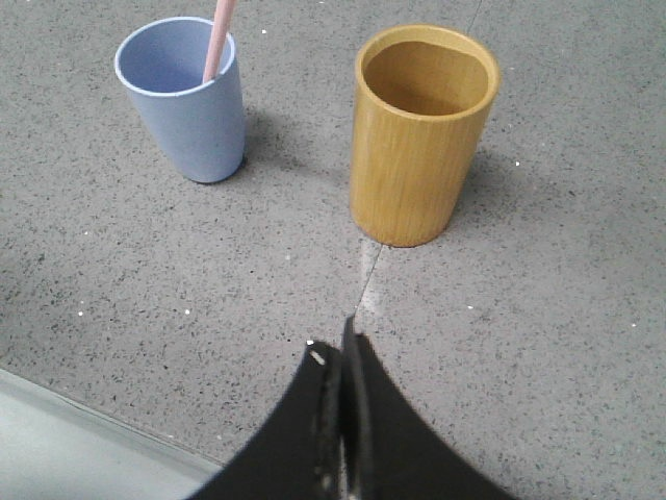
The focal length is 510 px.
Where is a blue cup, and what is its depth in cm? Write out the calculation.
Position in the image: (195, 120)
Edge pixels: (146, 123), (239, 71)
Size in the image = sqrt((239 - 146)**2 + (123 - 71)**2) = 107 px
Actual size ~ 7.2 cm
Depth = focal length * actual size / size in the image = 510 * 7.2 / 107 = 34.3 cm
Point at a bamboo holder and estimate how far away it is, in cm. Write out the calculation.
Position in the image: (429, 78)
Edge pixels: (368, 233), (443, 29)
Size in the image = sqrt((443 - 368)**2 + (233 - 29)**2) = 217 px
Actual size ~ 14.5 cm
Depth = focal length * actual size / size in the image = 510 * 14.5 / 217 = 34.1 cm
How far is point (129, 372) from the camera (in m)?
0.34
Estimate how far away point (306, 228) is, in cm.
39.3
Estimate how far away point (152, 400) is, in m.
0.33
